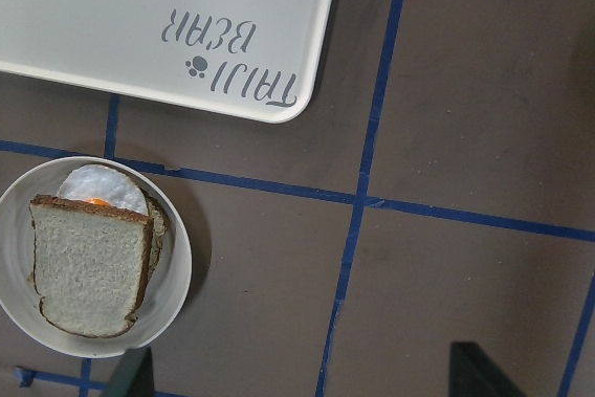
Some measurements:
From the hand's current position, the plate at pixel [9, 237] is to the left.
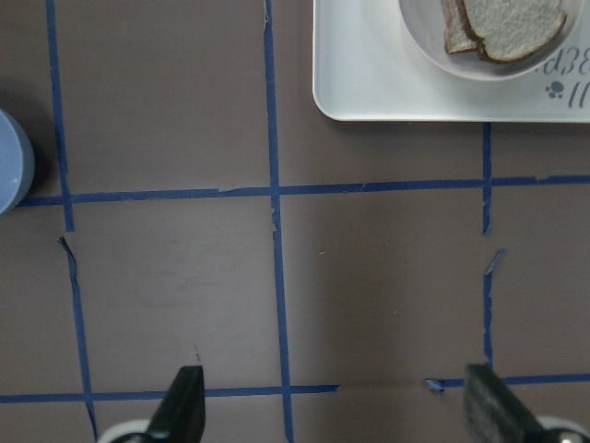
From the hand's current position, the bread at pixel [511, 29] is to the right.
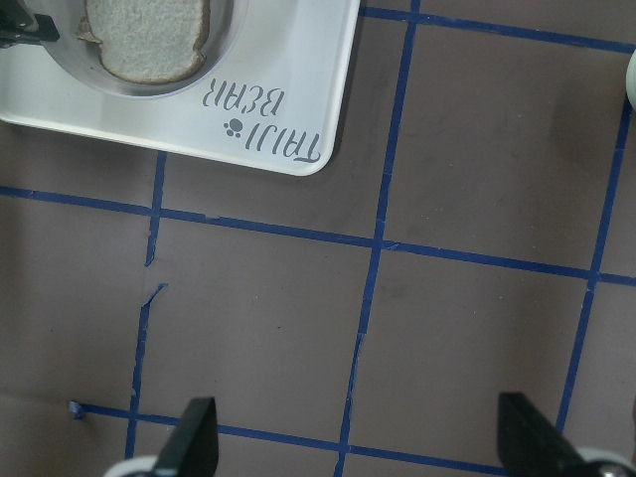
From the hand's current position, the bread at pixel [151, 40] is to the left.
